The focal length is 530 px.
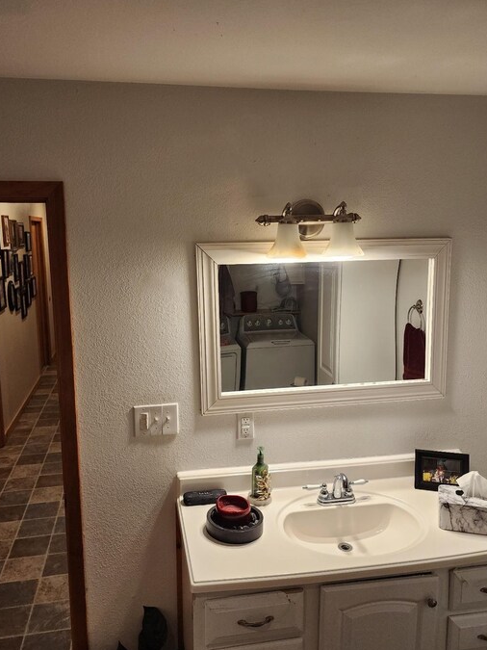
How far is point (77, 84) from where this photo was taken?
184 centimetres

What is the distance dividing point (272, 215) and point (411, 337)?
79 centimetres

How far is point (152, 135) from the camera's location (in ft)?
6.30

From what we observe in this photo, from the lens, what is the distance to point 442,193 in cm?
216

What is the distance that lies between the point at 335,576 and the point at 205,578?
42 centimetres

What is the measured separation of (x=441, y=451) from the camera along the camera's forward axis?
2.33m

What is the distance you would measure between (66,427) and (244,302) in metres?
0.82

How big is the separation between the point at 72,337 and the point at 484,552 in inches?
64.5

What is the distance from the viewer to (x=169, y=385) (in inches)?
82.0

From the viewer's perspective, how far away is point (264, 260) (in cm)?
203

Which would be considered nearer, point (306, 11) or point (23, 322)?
point (306, 11)

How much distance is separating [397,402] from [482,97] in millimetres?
1283

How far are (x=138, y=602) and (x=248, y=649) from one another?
0.62 metres

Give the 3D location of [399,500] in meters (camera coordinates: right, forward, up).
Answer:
(0.63, 2.17, -0.70)

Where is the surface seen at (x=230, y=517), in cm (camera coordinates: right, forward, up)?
(-5, 191, -68)

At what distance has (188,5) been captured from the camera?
3.85 feet

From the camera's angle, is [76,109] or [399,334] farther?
[399,334]

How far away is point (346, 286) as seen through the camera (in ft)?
7.12

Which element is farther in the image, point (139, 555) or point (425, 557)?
point (139, 555)

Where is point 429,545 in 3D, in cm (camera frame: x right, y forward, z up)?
(65, 189, -77)

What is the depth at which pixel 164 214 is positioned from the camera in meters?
1.97

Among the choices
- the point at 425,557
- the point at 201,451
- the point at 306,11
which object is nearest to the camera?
the point at 306,11

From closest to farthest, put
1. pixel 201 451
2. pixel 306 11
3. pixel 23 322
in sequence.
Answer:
pixel 306 11, pixel 201 451, pixel 23 322
